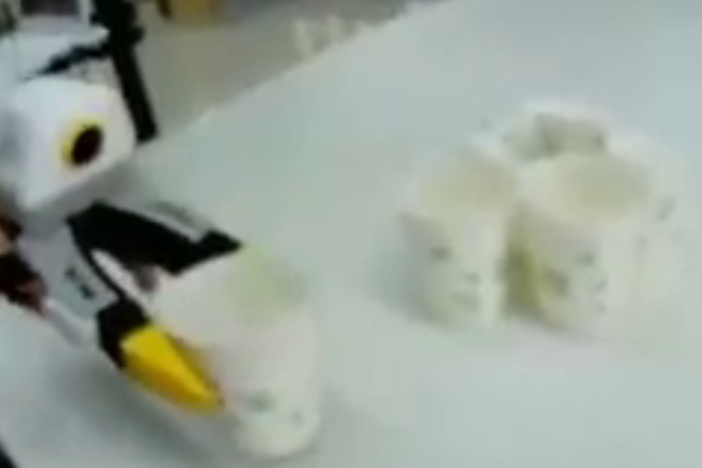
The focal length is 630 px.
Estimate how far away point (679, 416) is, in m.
0.29
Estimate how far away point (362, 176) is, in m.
0.56
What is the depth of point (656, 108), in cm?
60.1
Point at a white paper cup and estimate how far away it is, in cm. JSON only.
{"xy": [241, 315], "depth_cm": 27.6}
